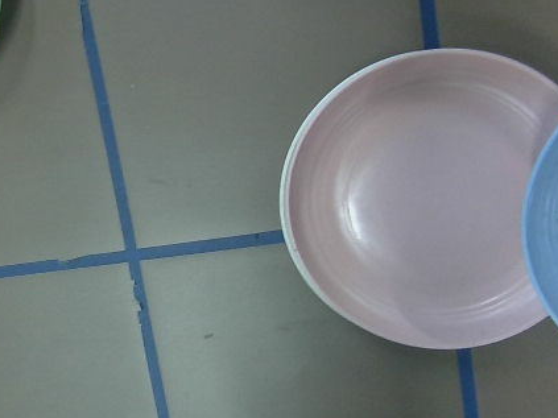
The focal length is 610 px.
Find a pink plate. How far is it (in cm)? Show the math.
Location: (406, 174)
Opposite edges: (401, 342), (439, 49)
Apparent size = √((439 - 401)² + (342 - 49)²) = 295 px
Real size ≈ 19.9 cm
Distance from the camera = focal length × real size / apparent size = 610 × 19.9 / 295 = 41.1 cm
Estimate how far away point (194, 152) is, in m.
0.467
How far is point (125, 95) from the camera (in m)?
0.470
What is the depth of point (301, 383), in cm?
48.2
